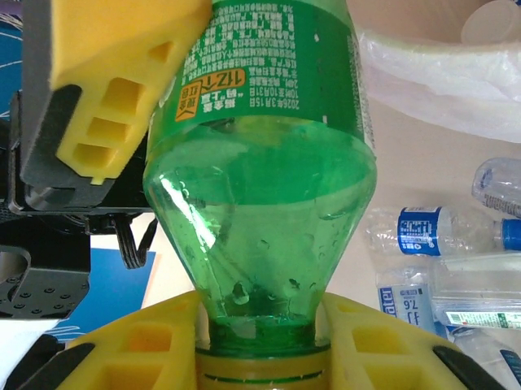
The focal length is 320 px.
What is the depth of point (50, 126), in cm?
7.6
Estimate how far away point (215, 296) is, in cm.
7.5
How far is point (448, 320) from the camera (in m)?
0.309
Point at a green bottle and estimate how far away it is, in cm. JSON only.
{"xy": [260, 187], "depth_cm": 6.7}
